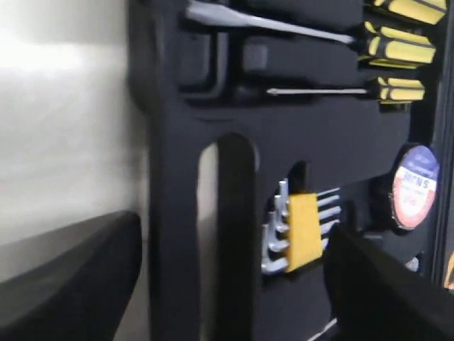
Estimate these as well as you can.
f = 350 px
The sideways correction needed to align the end effector with the tape roll at (415, 185) is 0.112 metres to the right.
From the viewpoint of this photo, the tape roll at (415, 185) is 0.211 metres away.
Straight-line range from the fingertips to the toolbox at (170, 213): 0.028 metres.
